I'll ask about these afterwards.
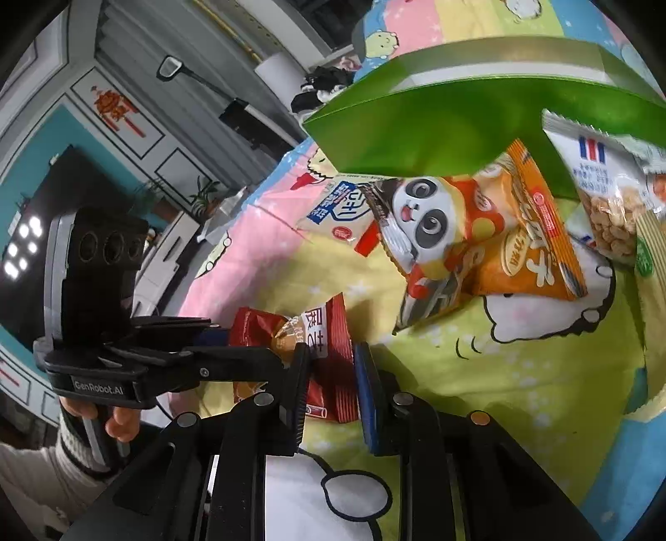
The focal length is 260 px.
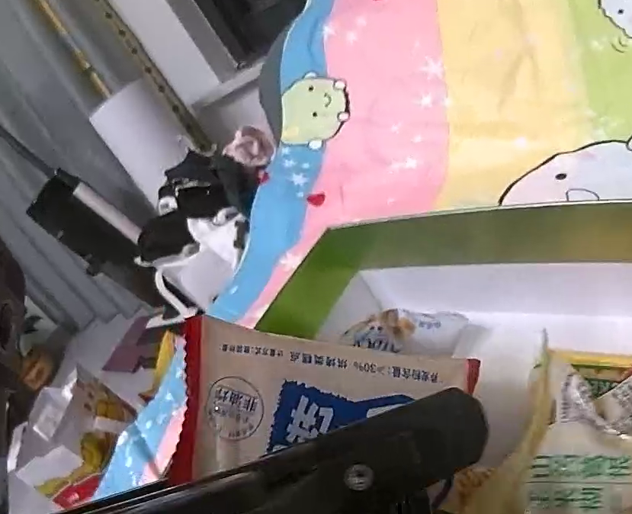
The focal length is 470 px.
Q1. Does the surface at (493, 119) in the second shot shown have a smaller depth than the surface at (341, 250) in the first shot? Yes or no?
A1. No

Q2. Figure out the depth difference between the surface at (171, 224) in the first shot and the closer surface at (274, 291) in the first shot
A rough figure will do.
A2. 155 centimeters

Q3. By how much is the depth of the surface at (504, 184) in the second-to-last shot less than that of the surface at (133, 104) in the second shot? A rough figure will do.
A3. 85 centimeters

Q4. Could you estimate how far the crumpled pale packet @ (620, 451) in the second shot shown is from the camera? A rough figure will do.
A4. 10 centimeters

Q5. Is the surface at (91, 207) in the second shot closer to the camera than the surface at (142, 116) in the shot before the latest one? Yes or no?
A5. Yes

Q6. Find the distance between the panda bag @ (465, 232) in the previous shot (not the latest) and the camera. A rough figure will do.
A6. 8 centimeters

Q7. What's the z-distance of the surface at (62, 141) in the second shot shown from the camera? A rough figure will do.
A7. 131 centimeters

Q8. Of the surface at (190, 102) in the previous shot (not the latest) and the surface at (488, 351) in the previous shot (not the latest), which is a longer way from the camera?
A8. The surface at (190, 102) in the previous shot (not the latest)

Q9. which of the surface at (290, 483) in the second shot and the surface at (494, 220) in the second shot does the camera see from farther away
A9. The surface at (494, 220) in the second shot

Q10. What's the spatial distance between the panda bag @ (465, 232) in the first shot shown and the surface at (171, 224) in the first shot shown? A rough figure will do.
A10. 217 centimeters

